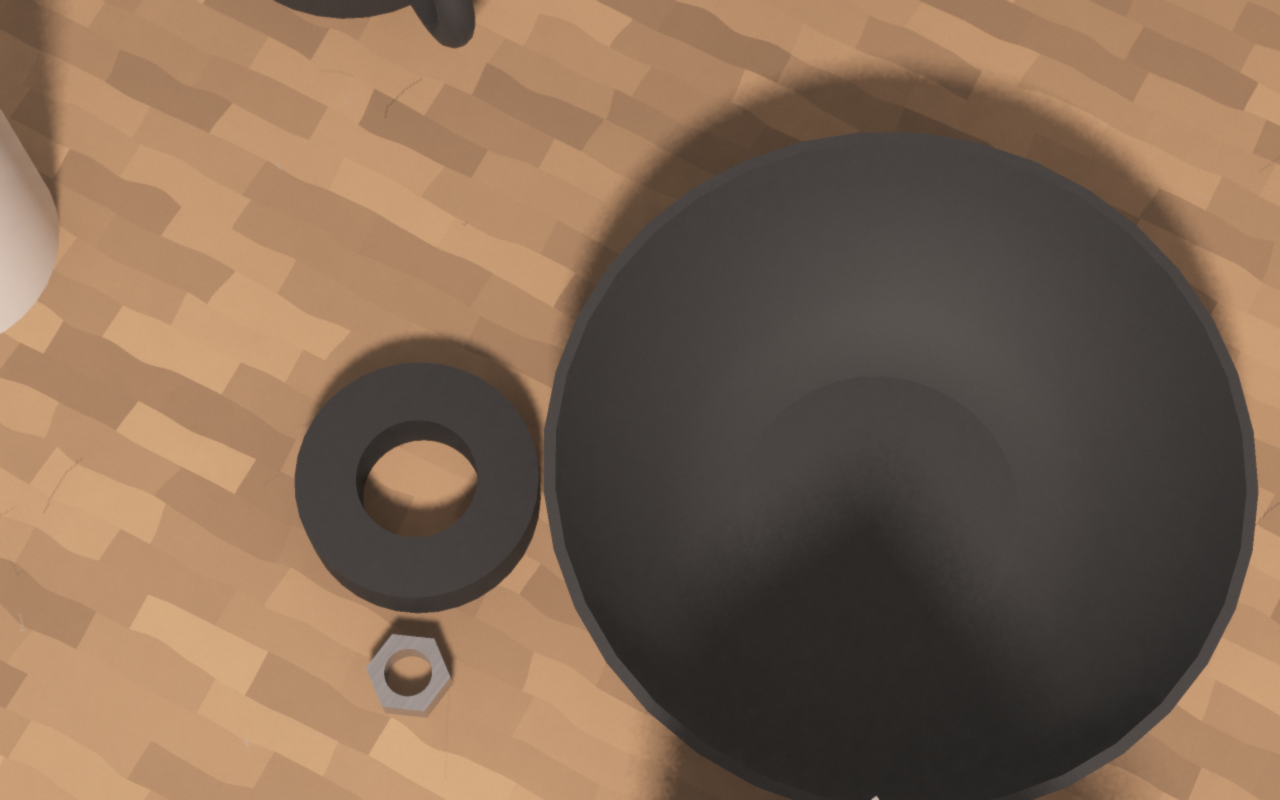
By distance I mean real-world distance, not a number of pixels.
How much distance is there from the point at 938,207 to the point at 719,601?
0.395 feet

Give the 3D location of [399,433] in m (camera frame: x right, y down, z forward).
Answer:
(-0.065, 0.009, 0.631)

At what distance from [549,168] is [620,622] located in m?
0.146

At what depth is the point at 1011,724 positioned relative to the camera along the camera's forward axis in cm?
59.8

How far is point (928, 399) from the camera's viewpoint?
64.2 centimetres

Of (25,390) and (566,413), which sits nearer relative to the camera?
(566,413)

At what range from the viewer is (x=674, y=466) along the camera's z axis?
62.8 cm

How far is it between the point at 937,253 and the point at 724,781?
0.501 feet

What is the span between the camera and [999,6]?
2.239ft

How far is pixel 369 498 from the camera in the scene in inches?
25.05

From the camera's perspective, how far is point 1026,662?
0.613m

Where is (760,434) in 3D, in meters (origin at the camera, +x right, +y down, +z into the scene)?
(0.033, 0.009, 0.638)

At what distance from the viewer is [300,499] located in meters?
0.616

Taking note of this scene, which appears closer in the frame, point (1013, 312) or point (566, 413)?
point (566, 413)

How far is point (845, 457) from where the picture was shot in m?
0.637

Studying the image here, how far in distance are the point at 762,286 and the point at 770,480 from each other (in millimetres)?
53
